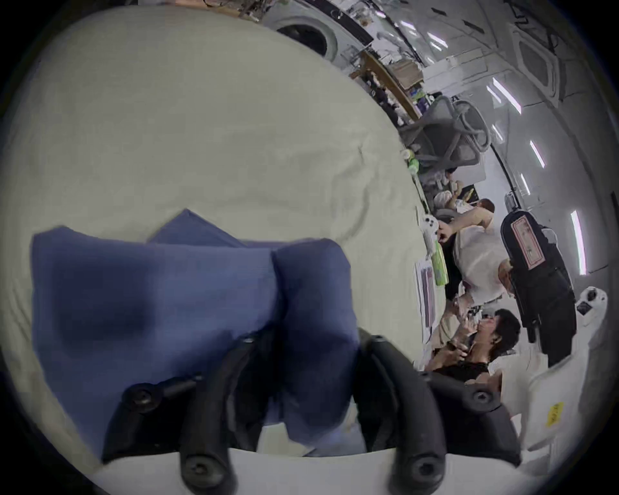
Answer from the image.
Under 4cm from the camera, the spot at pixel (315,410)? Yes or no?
No
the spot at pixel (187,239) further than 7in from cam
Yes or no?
No
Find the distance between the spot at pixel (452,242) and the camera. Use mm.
980mm
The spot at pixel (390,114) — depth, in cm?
300.0cm
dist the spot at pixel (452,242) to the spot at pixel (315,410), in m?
1.315m
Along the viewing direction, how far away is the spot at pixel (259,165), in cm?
16.9cm
